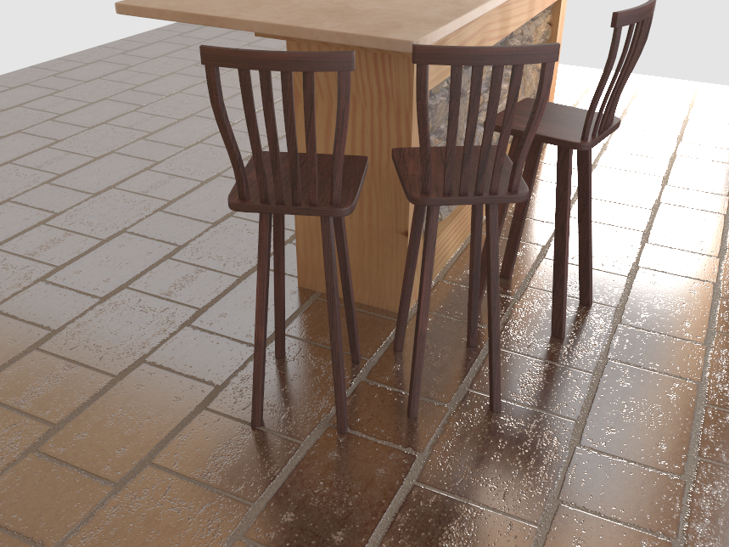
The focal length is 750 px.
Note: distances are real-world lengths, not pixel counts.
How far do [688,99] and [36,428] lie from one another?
5313 mm

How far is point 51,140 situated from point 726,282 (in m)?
4.18

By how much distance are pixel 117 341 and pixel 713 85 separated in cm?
541

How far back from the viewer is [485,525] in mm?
2275

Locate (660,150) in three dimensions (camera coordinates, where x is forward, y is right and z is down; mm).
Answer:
(4952, 1977, -818)

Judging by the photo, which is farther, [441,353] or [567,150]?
[441,353]

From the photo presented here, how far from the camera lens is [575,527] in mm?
2265

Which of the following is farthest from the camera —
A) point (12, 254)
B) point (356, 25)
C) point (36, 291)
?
point (12, 254)

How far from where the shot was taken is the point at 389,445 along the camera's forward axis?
8.43 ft

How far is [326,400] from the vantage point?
9.09 ft

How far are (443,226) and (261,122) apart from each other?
90.8 inches

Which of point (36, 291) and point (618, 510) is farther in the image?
point (36, 291)

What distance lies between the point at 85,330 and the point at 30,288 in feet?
1.58

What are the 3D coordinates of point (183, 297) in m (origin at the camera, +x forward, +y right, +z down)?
(3.37, -0.80, 0.11)

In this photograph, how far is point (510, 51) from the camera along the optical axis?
1994 millimetres

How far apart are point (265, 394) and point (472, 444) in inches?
30.8

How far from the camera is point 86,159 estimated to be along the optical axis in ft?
15.6

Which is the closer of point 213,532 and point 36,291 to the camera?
point 213,532

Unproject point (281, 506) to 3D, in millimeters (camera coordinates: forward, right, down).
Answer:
(2342, -256, 718)

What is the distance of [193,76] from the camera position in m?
6.34

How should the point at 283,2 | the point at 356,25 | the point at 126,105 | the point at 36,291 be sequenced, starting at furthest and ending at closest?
the point at 126,105
the point at 36,291
the point at 283,2
the point at 356,25

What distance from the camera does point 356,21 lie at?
2.52m

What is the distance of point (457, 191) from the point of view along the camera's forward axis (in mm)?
2306
